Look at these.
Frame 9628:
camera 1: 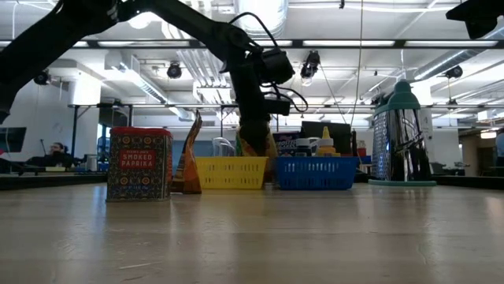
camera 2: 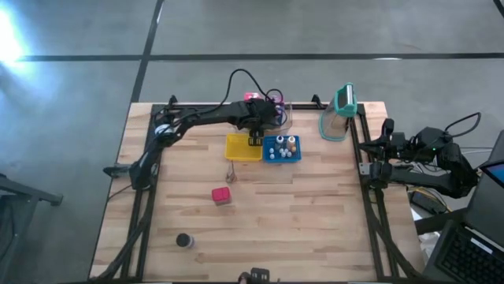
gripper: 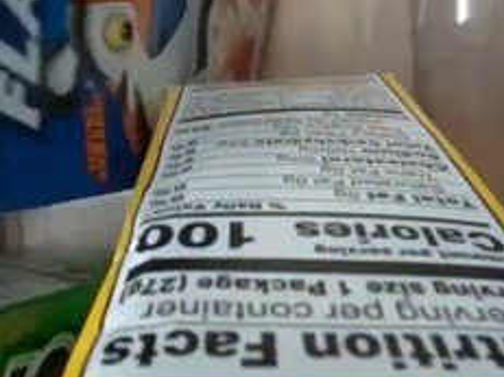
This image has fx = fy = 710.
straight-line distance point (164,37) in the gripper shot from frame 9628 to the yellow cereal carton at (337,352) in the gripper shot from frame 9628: 3.3 inches
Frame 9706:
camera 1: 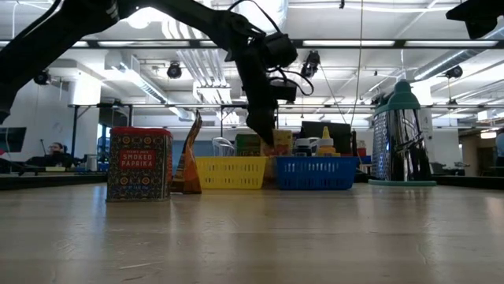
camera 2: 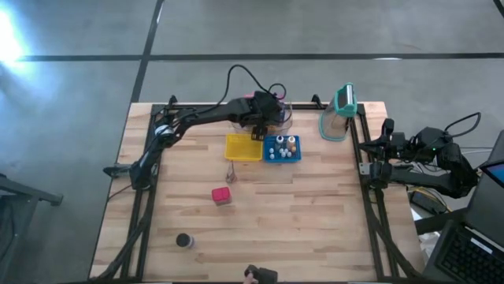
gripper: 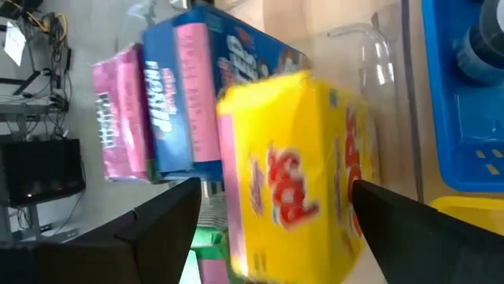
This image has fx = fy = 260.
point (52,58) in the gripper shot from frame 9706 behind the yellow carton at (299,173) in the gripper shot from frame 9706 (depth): 83.2 inches
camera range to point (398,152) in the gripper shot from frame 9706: 6.9 inches
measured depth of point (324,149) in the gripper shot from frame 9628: 4.0 inches
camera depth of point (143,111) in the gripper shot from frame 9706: 4.6 inches
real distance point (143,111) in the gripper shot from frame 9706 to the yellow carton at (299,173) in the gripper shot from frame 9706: 3.1 inches
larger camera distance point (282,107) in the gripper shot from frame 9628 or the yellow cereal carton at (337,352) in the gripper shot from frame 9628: point (282,107) in the gripper shot from frame 9628
